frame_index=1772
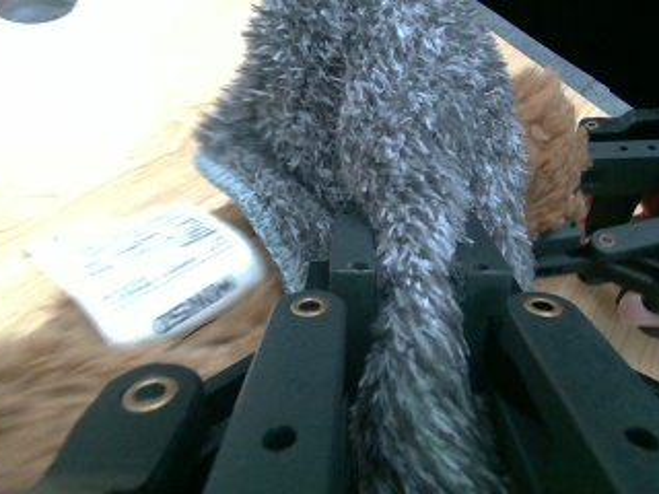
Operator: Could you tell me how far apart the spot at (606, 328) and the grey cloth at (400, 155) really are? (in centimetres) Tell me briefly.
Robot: 21.8 cm or so.
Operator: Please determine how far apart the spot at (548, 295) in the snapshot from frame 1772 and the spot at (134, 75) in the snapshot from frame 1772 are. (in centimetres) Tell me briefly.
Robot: Around 27.9 cm, point to point.
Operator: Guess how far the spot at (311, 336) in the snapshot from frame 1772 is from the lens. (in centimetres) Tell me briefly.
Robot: About 6.9 cm from the camera.
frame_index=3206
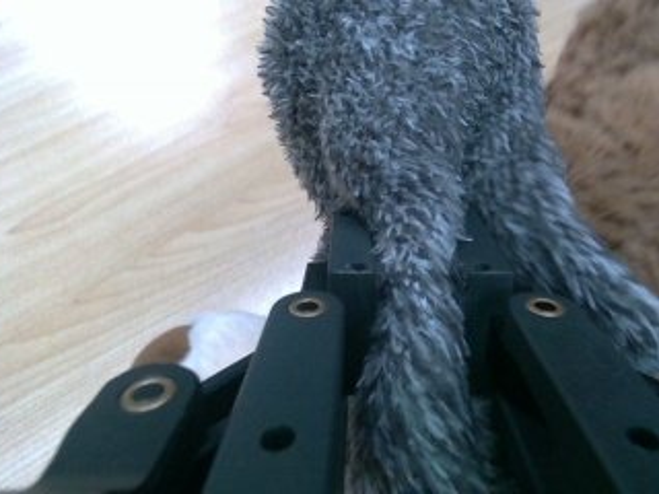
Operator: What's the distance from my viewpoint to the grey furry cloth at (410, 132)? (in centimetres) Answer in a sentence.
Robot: The camera is 9.8 cm from the grey furry cloth at (410, 132).
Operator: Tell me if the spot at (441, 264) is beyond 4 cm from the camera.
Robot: Yes
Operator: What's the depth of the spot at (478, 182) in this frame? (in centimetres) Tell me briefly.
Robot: About 10.9 cm from the camera.
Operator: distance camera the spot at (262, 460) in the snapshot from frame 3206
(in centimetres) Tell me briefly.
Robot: The depth is 4.9 cm.
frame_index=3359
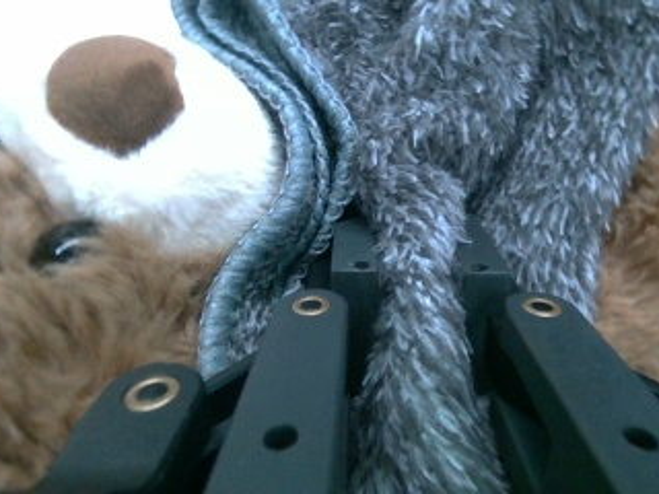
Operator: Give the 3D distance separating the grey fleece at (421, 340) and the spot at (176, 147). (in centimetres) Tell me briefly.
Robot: Approximately 9.5 cm.
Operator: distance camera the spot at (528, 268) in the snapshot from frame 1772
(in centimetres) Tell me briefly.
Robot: Estimated at 10.1 cm.
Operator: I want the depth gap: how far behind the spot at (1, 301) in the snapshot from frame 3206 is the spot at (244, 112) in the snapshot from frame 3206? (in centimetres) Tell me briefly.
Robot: The gap is 6.0 cm.
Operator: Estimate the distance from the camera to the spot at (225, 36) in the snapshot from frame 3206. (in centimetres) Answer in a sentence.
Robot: The spot at (225, 36) in the snapshot from frame 3206 sits about 31.9 cm away.
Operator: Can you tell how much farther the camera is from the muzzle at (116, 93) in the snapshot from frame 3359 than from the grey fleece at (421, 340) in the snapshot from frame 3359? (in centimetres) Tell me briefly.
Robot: Around 4.6 cm, I think.
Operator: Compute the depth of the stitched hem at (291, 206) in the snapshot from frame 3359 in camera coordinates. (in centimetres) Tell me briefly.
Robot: Roughly 11.8 cm from the viewpoint.
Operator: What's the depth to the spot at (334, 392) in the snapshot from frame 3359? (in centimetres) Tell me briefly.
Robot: 6.1 cm or so.
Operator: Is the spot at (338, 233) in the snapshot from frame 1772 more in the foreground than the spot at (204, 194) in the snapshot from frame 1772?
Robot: Yes
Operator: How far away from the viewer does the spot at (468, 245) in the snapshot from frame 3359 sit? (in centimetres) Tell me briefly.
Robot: About 9.9 cm.
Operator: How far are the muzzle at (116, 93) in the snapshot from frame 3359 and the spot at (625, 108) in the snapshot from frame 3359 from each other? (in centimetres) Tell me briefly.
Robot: Straight line: 14.6 cm.
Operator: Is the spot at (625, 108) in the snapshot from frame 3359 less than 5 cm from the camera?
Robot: No
